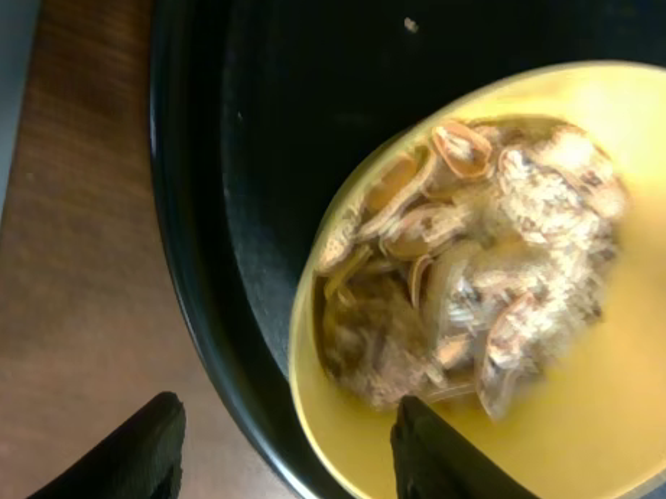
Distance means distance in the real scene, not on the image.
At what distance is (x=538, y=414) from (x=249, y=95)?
13.4 cm

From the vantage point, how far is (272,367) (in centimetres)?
15.4

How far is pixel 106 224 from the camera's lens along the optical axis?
137 millimetres

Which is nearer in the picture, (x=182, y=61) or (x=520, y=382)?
(x=182, y=61)

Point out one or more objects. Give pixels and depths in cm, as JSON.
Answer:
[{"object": "yellow bowl", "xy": [636, 351], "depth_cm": 15.2}]

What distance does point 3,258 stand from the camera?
0.439 ft

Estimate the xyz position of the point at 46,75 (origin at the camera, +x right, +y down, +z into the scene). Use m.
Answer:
(-0.078, -0.048, 0.120)

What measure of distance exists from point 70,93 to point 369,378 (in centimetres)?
12.0

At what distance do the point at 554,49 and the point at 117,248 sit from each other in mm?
145

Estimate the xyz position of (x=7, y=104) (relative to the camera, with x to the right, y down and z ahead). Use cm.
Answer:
(-8.9, -4.0, 11.9)

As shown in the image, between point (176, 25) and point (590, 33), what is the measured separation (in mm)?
120

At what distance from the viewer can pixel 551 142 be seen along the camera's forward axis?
5.51 inches

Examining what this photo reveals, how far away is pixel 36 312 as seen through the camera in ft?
0.465

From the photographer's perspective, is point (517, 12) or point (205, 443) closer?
point (517, 12)

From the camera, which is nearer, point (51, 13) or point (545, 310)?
point (51, 13)

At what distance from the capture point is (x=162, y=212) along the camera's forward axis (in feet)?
0.387

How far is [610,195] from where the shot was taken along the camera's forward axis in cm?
14.8

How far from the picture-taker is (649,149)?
0.136 m
